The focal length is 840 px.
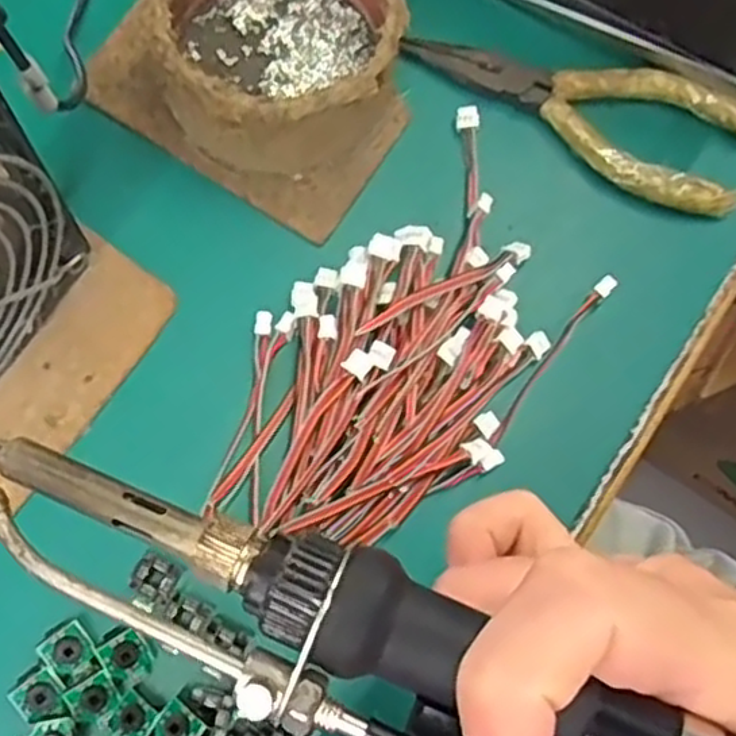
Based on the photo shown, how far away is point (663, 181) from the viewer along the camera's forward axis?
31.1 centimetres

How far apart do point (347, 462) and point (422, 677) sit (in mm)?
134

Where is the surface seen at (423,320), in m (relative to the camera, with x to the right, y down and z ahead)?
(0.018, -0.015, 0.284)

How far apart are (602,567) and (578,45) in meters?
0.26

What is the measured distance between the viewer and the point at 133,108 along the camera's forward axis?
30.8cm

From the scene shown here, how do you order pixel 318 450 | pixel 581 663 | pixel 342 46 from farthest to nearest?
1. pixel 342 46
2. pixel 318 450
3. pixel 581 663

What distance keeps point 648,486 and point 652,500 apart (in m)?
0.02

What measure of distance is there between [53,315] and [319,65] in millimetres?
130

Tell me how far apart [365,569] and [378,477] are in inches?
5.08

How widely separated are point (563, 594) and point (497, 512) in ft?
0.21

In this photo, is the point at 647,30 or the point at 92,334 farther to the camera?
the point at 647,30

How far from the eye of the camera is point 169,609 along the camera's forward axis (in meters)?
0.26

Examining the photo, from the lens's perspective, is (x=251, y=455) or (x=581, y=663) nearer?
(x=581, y=663)

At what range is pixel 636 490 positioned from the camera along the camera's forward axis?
3.379ft

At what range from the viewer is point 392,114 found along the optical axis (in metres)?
0.32

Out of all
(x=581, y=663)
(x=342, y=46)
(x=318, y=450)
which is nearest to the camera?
(x=581, y=663)

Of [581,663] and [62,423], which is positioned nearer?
[581,663]

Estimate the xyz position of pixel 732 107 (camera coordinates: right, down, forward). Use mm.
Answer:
(130, -93, 320)

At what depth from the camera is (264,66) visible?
12.37 inches

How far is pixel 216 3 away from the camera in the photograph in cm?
32.1

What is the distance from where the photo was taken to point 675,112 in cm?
32.7

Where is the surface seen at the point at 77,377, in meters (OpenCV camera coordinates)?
(-0.100, 0.004, 0.282)

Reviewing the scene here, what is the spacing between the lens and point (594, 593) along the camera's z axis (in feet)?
0.42
